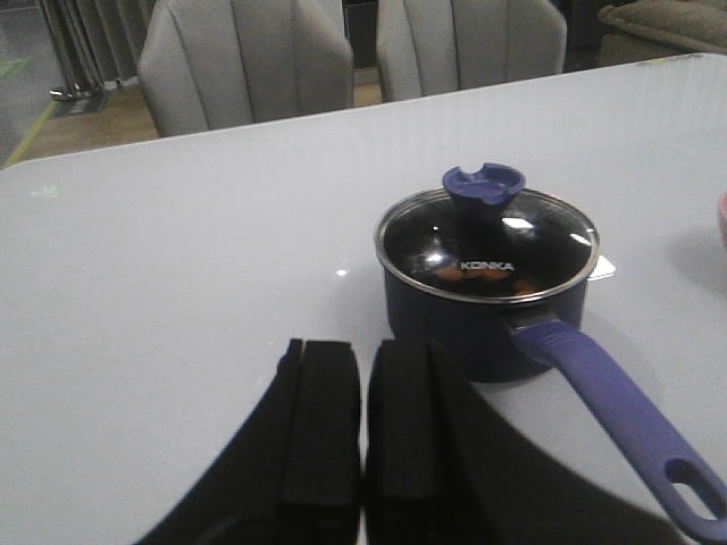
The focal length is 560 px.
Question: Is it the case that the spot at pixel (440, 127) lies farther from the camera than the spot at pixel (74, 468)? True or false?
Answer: True.

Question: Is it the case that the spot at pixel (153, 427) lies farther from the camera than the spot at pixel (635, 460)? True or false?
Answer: True.

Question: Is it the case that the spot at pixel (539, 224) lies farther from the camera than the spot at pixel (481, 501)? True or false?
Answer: True.

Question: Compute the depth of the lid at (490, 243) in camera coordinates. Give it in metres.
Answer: Approx. 0.404 m.

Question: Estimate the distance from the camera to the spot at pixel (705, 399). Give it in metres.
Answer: Approx. 0.398 m.

